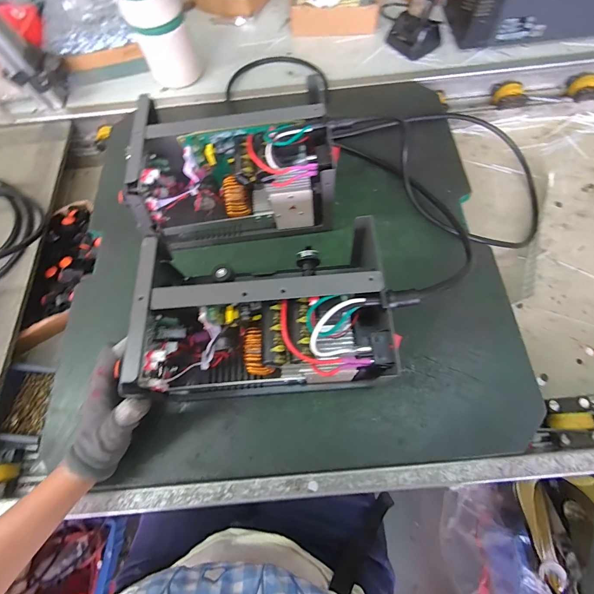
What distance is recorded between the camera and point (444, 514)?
2.710ft

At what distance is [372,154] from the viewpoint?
20.70 inches

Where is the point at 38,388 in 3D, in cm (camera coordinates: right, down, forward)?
(-37.9, 13.0, 52.6)

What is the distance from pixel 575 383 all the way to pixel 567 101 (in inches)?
20.88

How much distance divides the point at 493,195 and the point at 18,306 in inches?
31.15

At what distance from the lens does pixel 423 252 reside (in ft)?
1.486

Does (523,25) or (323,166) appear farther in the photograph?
(523,25)

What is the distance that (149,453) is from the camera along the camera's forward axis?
1.381 feet

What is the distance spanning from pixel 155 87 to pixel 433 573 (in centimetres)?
139.2

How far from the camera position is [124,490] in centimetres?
41.1

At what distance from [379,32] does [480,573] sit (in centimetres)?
110.7

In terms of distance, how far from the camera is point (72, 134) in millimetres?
629

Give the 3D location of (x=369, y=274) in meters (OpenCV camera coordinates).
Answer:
(0.066, -0.023, 0.297)

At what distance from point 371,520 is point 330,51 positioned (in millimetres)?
822

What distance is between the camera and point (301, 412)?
1.357 feet

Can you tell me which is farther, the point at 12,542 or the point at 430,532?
the point at 430,532

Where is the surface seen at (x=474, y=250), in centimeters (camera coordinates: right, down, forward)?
(24.5, -6.6, 44.3)

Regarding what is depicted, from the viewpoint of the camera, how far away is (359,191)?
498 mm

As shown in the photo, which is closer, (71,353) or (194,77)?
(71,353)

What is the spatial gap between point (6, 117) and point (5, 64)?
0.113 metres

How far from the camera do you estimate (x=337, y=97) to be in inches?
22.48

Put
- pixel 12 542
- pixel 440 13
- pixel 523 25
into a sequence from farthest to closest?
pixel 440 13 → pixel 523 25 → pixel 12 542

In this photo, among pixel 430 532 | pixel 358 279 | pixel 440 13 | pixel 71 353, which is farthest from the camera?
pixel 430 532
